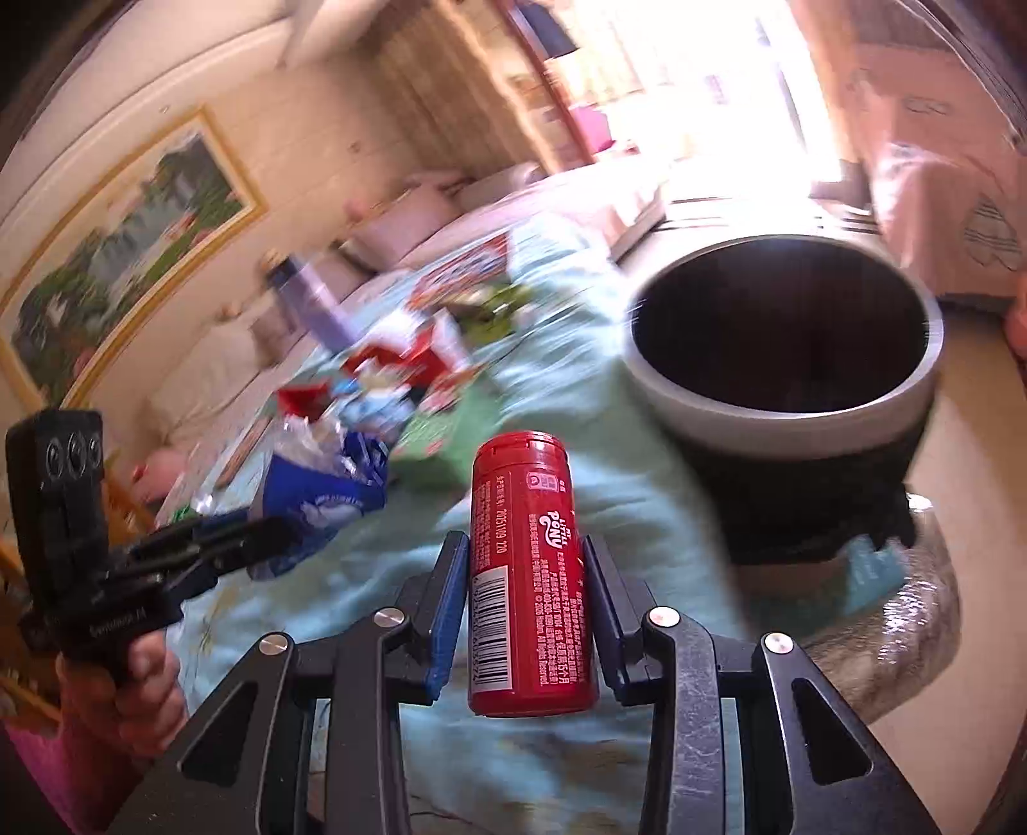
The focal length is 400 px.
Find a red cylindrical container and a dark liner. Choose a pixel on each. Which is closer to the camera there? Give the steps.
Red cylindrical container: at (530, 578), depth ≈ 9.4 cm
Dark liner: at (784, 347), depth ≈ 25.5 cm
Compare the depths: 9.4 < 25.5
Closer to the camera: red cylindrical container
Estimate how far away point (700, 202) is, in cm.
177.3
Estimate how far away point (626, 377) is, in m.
0.217
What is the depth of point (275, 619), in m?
0.227
